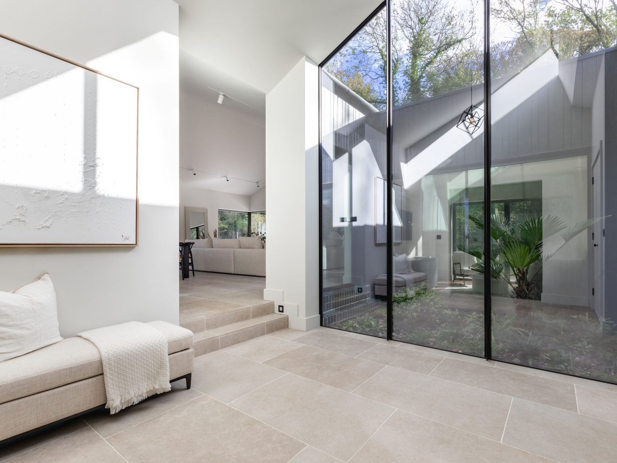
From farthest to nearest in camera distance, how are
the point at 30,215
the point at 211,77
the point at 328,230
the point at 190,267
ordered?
the point at 190,267, the point at 211,77, the point at 328,230, the point at 30,215

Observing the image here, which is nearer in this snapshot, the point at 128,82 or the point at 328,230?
the point at 128,82

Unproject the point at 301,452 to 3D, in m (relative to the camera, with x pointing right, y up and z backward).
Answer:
(-0.03, -1.01, -1.50)

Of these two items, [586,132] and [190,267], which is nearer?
[586,132]

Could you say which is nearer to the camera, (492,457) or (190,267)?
(492,457)

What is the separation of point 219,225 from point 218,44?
28.1ft

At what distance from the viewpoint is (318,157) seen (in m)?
3.74

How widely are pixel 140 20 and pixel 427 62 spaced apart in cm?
238

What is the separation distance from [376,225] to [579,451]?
2.21 metres

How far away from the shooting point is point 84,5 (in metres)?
2.18

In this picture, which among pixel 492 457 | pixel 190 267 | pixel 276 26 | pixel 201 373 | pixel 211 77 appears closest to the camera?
pixel 492 457

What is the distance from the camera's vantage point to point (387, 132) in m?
3.22

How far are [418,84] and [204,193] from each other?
8988 mm

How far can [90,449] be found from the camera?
1.55 metres

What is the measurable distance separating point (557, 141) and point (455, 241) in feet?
3.39

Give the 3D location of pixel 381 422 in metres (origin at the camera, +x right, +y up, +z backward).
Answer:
(0.39, -1.02, -1.73)

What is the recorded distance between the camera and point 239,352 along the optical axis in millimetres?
2868

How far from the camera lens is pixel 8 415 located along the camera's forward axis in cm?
148

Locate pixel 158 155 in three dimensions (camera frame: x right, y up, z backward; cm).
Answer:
(-116, 59, -258)

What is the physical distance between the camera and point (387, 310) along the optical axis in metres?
3.21

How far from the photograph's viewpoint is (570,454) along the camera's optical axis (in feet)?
4.73

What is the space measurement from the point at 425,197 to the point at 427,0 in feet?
6.03

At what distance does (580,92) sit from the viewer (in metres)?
2.28
